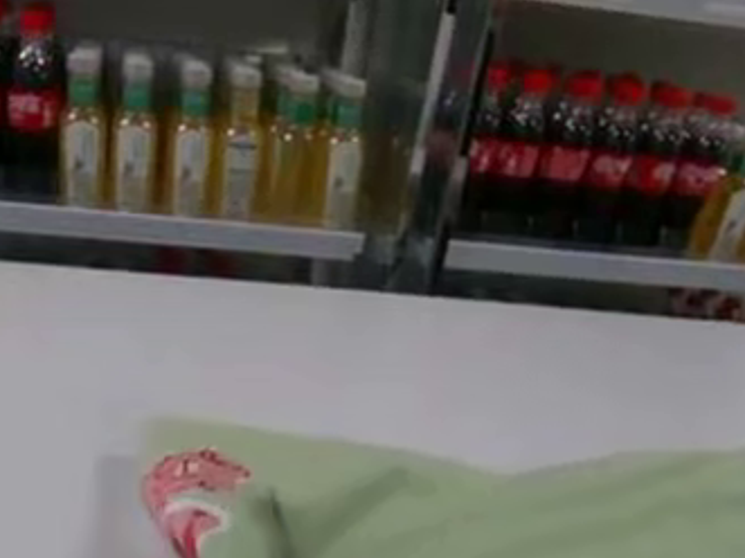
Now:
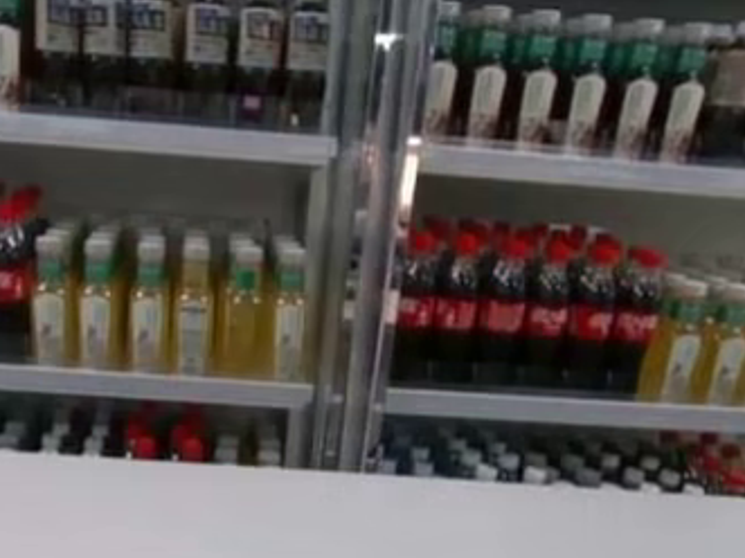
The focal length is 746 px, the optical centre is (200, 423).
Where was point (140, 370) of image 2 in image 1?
[180, 213]
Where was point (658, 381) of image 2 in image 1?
[710, 238]
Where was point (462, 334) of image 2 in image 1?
[521, 182]
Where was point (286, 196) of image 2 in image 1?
[320, 33]
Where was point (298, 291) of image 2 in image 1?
[355, 128]
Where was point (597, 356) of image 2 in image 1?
[654, 210]
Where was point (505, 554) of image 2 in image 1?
[701, 384]
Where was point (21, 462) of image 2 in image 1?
[146, 283]
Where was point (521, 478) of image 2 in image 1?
hidden
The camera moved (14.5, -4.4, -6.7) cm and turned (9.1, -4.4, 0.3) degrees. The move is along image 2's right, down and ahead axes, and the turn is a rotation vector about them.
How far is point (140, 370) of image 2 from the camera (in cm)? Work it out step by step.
Match in image 1: (180, 213)
Lens distortion: small
Corrected for the turn = (180, 213) rotated by (-9.1, 4.4, -0.3) degrees = (236, 336)
Parallax in x = 236 - 140 = 96 px
Pixels from centre = 236 - 200 = 36 px
Depth = (focal length * move right - pixels from centre * move ahead) / parallax = (746 * 14.5 - 36 * (-6.7)) / 96 = (10817 - (-241.2)) / 96 = 11058.2 / 96 = 115.2 cm
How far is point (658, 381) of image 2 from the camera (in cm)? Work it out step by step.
Match in image 1: (710, 238)
Lens distortion: small
Corrected for the turn = (710, 238) rotated by (-9.1, 4.4, -0.3) degrees = (782, 350)
Parallax in x = 782 - 658 = 124 px
Pixels from centre = 782 - 200 = 582 px
Depth = (focal length * move right - pixels from centre * move ahead) / parallax = (746 * 14.5 - 582 * (-6.7)) / 124 = (10817 - (-3899.4)) / 124 = 14716.4 / 124 = 118.7 cm
